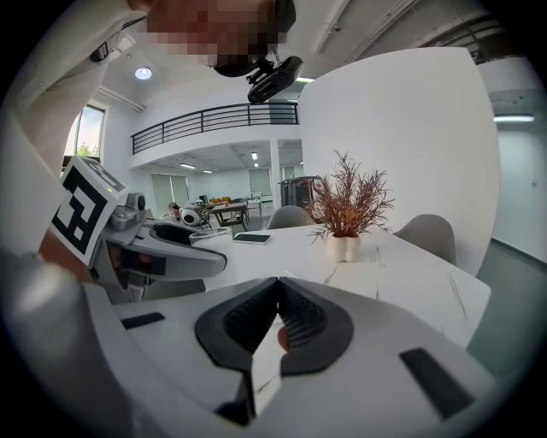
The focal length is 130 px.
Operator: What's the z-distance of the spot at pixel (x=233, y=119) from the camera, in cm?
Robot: 327.7 centimetres
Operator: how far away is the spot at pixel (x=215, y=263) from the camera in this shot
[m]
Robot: 0.122 metres
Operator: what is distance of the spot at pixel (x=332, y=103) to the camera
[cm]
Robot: 172.5 centimetres
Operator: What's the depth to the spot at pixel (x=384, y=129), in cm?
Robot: 100.6 centimetres
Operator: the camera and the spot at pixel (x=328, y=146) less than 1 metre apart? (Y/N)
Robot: N
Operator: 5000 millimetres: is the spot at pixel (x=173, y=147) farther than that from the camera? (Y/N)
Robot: N
